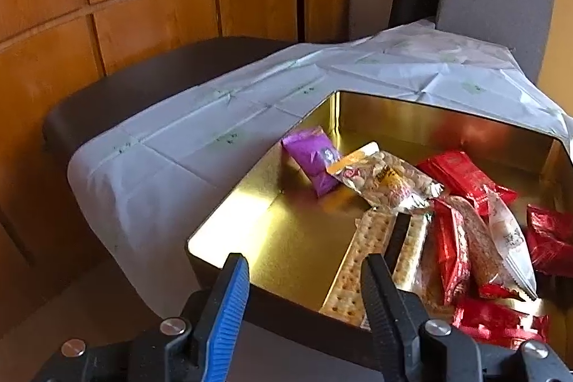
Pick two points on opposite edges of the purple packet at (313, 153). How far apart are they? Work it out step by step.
Real size ≈ 6.4 cm
Endpoints: (297, 130), (336, 186)
Size in the image = √((336 - 297)² + (186 - 130)²) = 68 px
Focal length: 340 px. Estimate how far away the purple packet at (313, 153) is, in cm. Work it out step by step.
Distance = focal length · real size / size in the image = 340 · 6.4 / 68 = 32.0 cm
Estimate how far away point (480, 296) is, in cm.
19.9
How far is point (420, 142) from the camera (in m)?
0.384
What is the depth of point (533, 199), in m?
0.297
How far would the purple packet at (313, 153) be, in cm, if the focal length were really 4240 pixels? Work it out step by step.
Distance = focal length · real size / size in the image = 4240 · 6.4 / 68 = 399.1 cm
